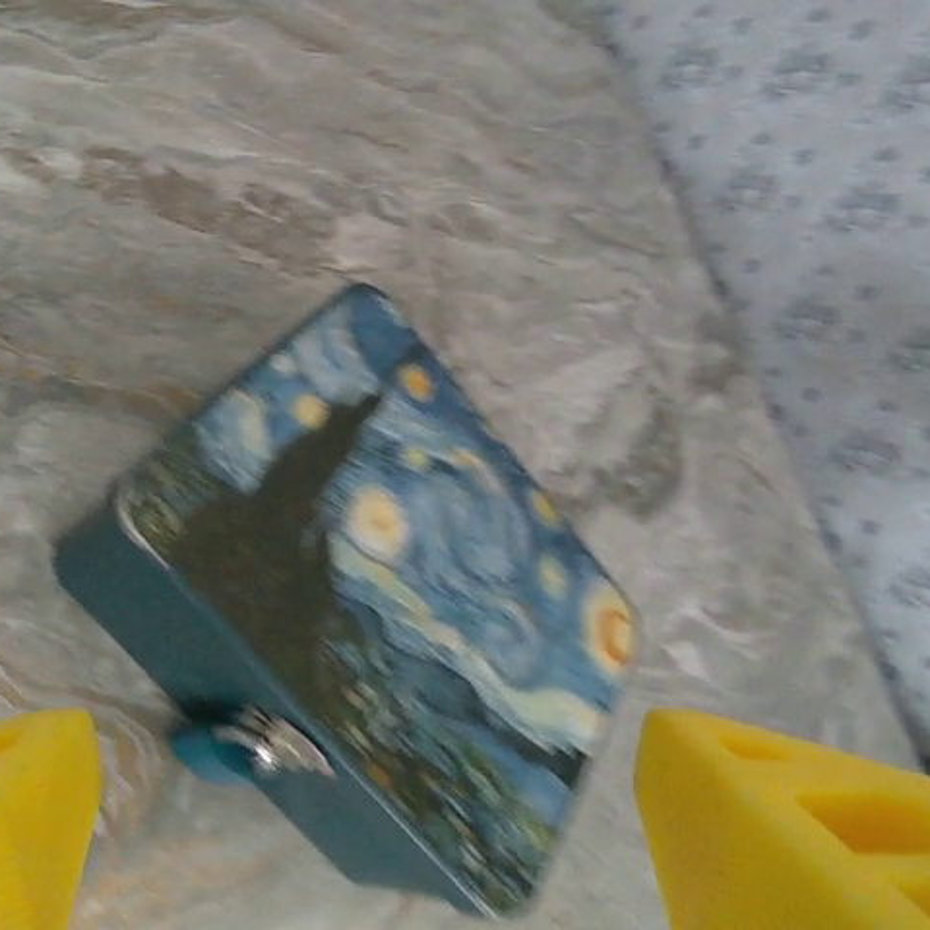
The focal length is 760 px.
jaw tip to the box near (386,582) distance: 5.4 inches
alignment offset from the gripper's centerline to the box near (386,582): 0.2 inches right / 2.3 inches down
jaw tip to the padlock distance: 5.6 inches
